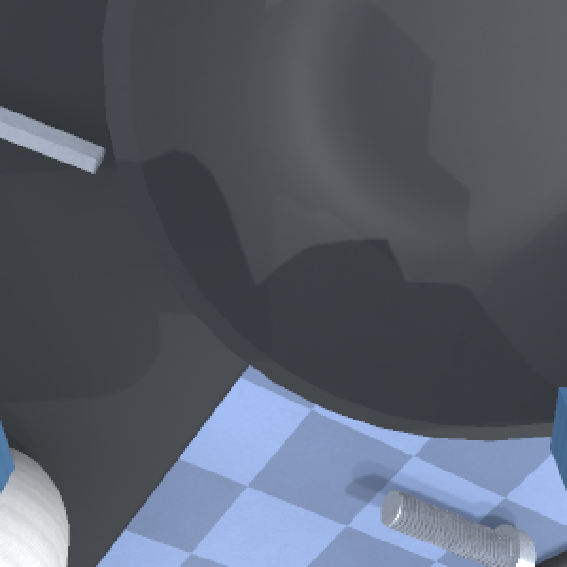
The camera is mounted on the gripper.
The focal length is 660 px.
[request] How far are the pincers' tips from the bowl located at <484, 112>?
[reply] 5.8 centimetres.
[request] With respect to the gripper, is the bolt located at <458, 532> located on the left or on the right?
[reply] I'm going with right.
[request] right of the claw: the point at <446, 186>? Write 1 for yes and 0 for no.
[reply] 1
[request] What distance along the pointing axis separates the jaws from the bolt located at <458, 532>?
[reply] Estimated 2.6 centimetres.
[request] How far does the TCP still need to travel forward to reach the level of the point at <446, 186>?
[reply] 2.7 centimetres more.
